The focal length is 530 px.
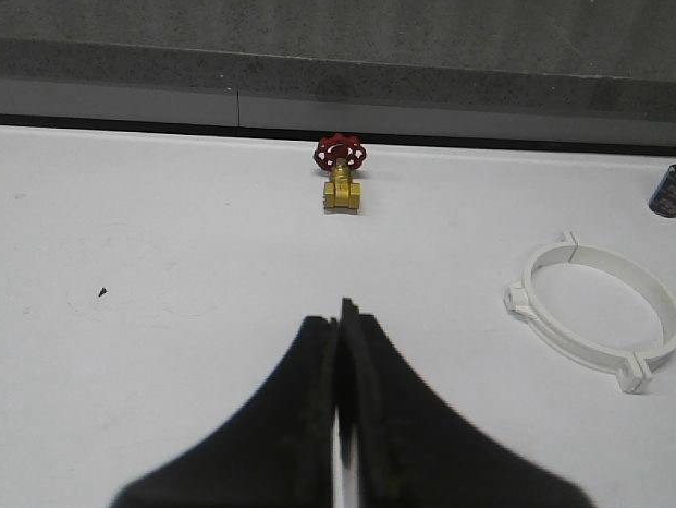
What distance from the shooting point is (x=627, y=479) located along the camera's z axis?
33.7 cm

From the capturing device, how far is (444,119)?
576 mm

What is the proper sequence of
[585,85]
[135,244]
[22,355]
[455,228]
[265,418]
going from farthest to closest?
[585,85] > [455,228] > [135,244] > [22,355] > [265,418]

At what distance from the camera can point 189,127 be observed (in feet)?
1.90

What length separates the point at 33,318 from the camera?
387 millimetres

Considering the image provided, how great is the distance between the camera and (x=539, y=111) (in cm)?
57.1

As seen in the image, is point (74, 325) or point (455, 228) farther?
point (455, 228)

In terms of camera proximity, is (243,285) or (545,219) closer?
(243,285)

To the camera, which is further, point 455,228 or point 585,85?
point 585,85

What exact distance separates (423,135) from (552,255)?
204 mm

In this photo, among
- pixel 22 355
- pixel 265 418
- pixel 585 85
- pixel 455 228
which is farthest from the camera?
pixel 585 85

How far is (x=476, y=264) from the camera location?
467mm

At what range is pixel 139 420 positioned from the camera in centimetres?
34.0

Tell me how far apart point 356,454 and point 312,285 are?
347 mm

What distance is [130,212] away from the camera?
1.570 ft

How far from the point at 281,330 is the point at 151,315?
9.6 centimetres

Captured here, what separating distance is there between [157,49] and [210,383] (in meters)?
0.33

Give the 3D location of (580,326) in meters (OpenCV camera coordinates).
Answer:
(0.190, 0.056, 0.425)

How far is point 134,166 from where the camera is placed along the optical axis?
528 millimetres

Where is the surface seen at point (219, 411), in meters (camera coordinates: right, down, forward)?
(-0.076, 0.100, 0.349)

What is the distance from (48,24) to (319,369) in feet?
1.84

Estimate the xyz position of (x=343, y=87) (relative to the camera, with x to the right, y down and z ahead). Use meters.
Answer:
(0.006, -0.171, 0.543)

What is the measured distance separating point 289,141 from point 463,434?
534 millimetres
